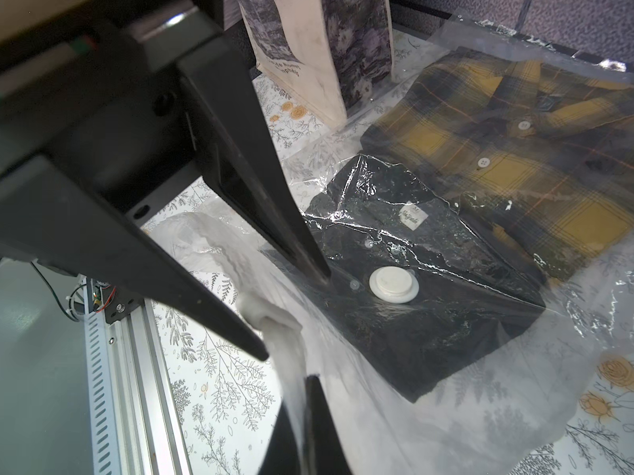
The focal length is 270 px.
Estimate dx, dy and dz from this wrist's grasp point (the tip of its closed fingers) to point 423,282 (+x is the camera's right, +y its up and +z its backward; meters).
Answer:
(0.131, 0.001, -0.229)

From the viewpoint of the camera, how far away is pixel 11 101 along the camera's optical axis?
0.057m

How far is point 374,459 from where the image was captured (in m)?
0.275

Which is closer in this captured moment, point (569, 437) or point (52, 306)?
point (569, 437)

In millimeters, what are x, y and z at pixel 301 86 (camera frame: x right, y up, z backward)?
(-32, 275, -521)

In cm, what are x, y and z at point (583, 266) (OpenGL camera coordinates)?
(28.9, -3.0, -31.0)

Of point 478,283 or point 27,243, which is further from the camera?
point 478,283

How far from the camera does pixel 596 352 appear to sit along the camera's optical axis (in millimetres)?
279

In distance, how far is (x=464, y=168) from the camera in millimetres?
353

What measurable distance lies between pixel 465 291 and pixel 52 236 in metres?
0.340

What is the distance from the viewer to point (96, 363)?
0.408 meters

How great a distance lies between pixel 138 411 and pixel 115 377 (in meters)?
0.072

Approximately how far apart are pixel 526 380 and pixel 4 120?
39.2 cm

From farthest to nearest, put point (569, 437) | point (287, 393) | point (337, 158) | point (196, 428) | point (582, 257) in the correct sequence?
1. point (337, 158)
2. point (196, 428)
3. point (582, 257)
4. point (569, 437)
5. point (287, 393)

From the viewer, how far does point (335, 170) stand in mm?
466

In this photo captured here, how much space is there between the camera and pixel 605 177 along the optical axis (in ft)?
0.965

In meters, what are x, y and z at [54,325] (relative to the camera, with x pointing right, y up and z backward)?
(-0.492, -0.154, -0.464)

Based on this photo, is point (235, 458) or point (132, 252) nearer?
point (132, 252)

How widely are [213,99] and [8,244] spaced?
0.061 m

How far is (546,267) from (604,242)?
5.2cm

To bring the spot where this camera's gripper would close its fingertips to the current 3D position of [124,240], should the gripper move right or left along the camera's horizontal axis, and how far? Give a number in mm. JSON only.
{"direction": "left", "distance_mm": 45}

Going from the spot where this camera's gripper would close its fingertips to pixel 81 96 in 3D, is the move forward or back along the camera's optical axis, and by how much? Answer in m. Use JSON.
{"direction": "back", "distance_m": 0.033}

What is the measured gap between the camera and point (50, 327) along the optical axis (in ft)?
1.523

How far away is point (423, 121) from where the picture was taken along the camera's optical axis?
0.399 metres

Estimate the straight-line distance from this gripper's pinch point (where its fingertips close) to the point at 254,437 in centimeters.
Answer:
28.4

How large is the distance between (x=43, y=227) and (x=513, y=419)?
37.0cm

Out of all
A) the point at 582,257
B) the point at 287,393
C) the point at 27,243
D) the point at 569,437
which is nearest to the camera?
the point at 27,243
